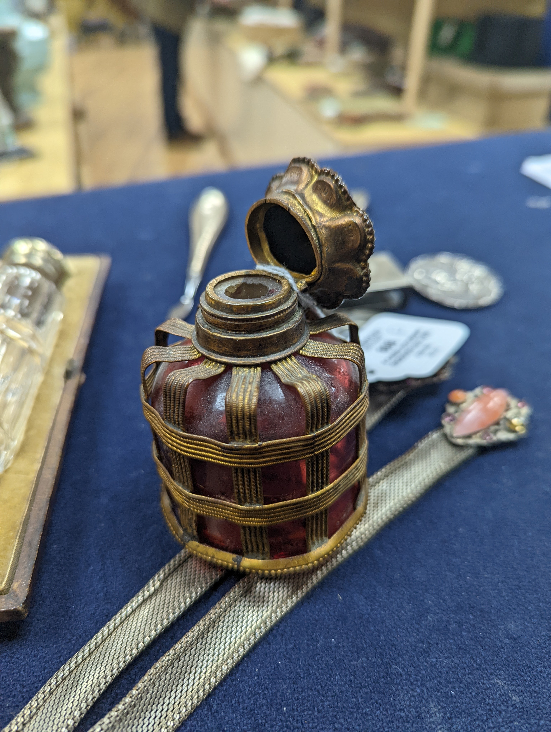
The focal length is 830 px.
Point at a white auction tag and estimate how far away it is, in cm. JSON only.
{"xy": [409, 345], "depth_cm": 25.2}
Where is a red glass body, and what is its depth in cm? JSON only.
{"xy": [269, 426], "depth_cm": 16.6}
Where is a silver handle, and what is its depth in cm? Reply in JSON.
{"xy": [203, 236], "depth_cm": 32.1}
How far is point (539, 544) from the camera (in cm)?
19.9
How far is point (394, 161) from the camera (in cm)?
41.0
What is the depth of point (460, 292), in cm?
29.2
